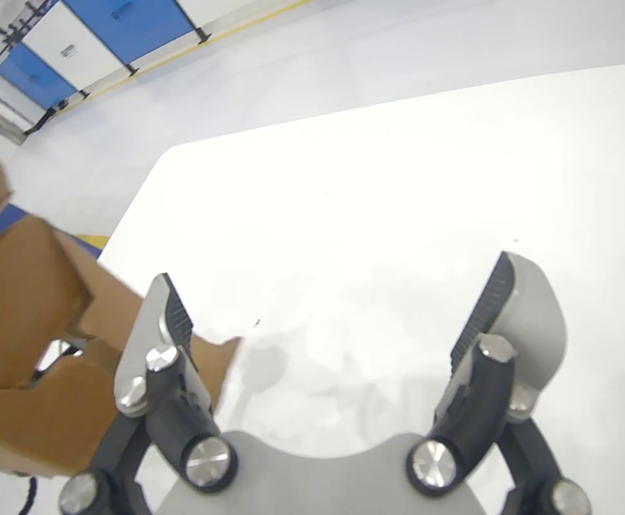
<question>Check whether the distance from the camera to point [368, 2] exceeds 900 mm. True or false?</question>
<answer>True</answer>
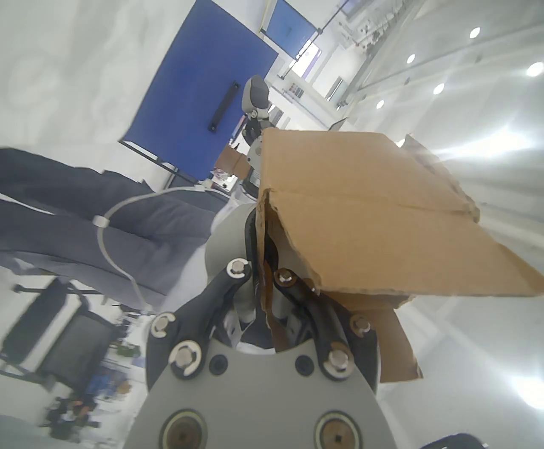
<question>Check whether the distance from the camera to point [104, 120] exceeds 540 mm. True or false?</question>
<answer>False</answer>
